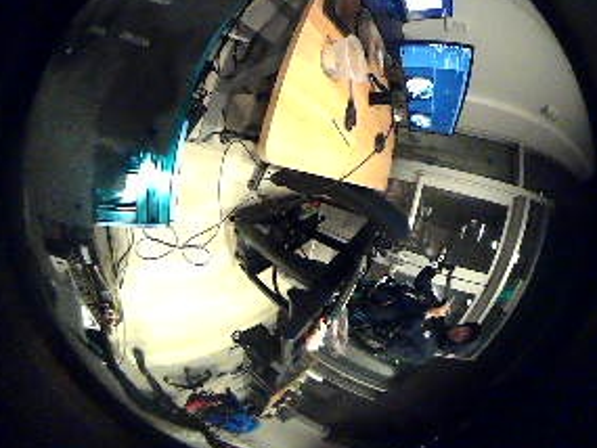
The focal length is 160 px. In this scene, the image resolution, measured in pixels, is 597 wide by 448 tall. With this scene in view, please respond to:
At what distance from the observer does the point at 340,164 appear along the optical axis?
46.3 centimetres

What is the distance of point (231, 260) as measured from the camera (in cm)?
119.1

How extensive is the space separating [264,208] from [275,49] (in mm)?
1005

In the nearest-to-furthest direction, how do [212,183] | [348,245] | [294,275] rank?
[294,275] → [348,245] → [212,183]

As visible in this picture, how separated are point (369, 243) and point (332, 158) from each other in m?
0.530

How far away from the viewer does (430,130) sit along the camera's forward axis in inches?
34.38

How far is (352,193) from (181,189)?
887 mm

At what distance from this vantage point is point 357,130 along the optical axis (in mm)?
482

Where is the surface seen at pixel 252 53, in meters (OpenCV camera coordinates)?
(-0.361, -1.145, 0.650)

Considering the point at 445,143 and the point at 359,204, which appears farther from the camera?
the point at 445,143

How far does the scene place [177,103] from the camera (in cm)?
11.7

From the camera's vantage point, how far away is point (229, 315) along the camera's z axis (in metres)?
1.366

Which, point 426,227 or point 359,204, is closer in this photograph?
point 359,204

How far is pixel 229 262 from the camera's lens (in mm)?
1186

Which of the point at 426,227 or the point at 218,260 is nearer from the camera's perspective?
the point at 218,260

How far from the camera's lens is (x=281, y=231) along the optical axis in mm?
1150

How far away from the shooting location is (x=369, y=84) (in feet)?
1.494

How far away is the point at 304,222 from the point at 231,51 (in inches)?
54.85

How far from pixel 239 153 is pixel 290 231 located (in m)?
0.656

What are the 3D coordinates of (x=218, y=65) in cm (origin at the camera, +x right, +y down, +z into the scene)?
(-51.4, -89.3, 56.4)

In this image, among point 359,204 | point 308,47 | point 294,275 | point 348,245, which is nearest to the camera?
point 308,47

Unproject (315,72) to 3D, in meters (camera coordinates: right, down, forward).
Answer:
(0.034, -0.335, 0.245)

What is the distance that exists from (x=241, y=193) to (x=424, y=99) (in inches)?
54.31
